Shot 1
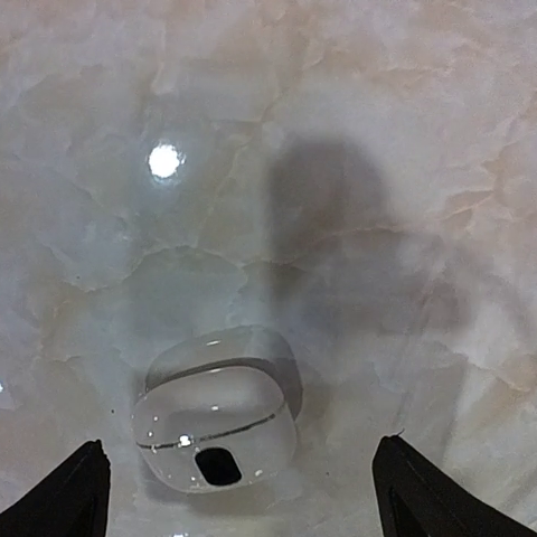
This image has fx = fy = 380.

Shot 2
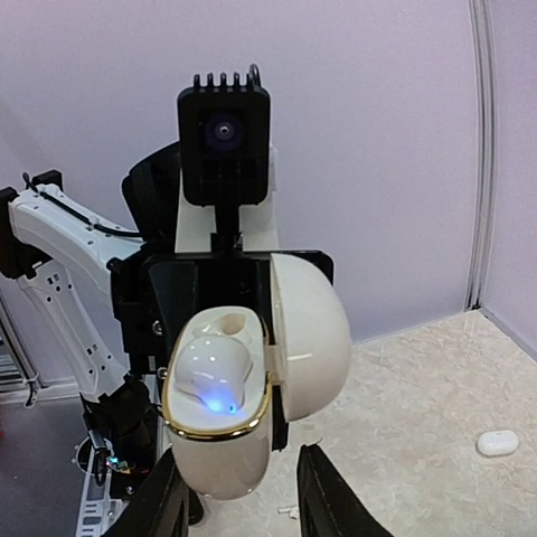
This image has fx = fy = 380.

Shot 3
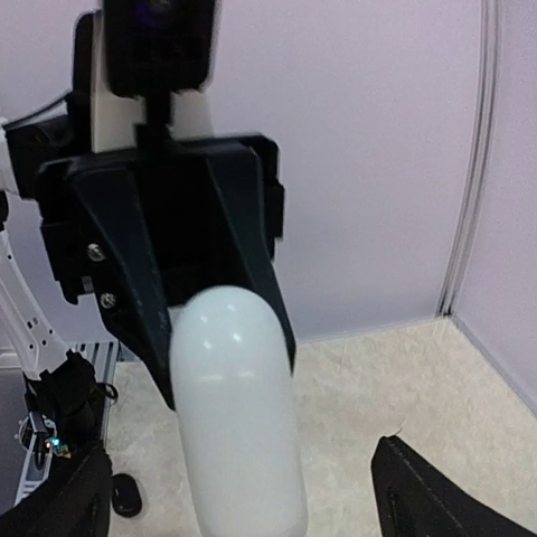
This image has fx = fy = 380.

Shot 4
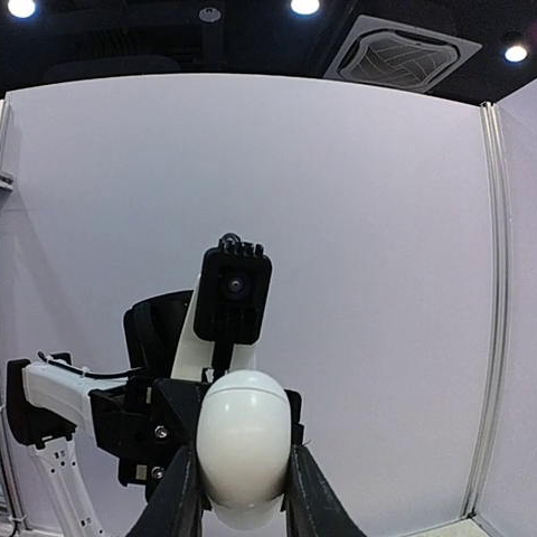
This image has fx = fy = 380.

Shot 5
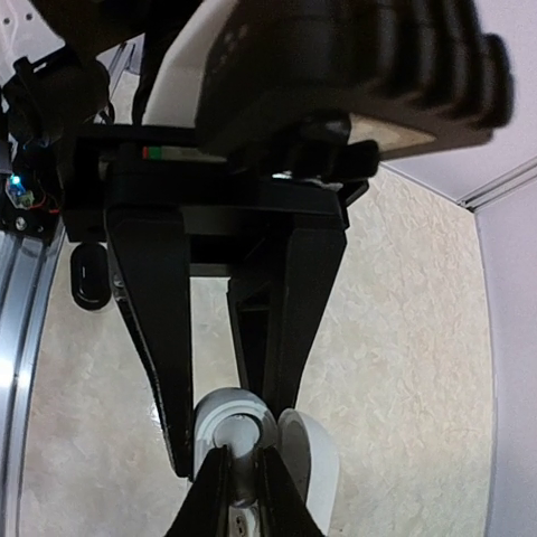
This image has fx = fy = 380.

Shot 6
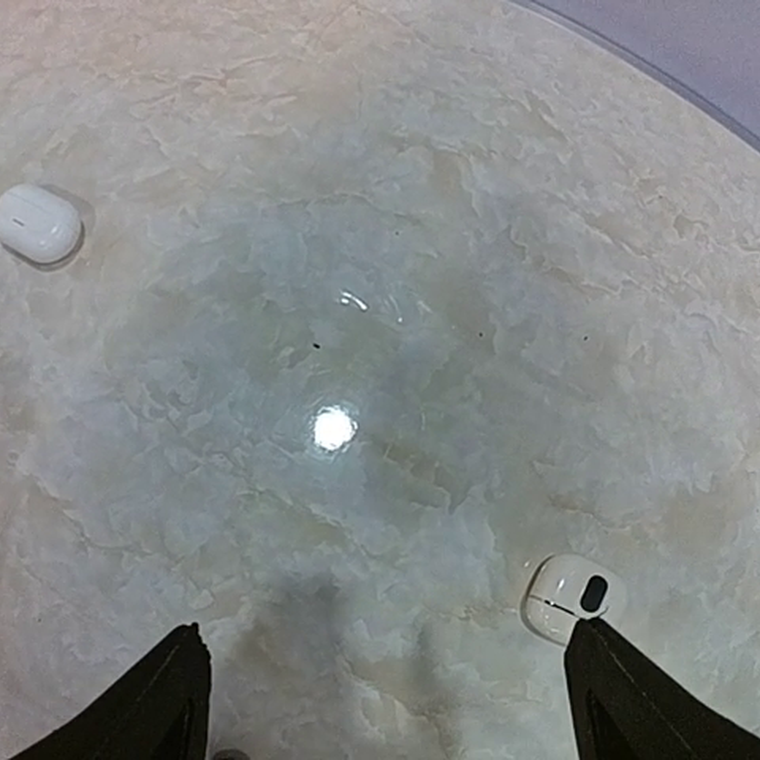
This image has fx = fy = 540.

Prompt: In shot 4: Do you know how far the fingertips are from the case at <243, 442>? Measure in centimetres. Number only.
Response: 2.0

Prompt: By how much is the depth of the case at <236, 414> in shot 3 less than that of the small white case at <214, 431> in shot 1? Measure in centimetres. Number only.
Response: 5.1

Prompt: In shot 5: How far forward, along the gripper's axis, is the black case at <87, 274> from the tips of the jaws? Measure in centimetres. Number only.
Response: 24.1

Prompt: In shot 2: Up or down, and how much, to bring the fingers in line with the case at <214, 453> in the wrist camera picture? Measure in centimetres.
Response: up: 2.7

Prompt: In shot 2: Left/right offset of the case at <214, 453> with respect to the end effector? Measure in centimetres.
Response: left: 0.6

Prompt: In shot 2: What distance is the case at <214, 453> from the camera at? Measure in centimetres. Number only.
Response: 6.6

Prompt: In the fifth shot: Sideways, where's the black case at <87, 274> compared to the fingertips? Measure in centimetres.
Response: left: 13.9

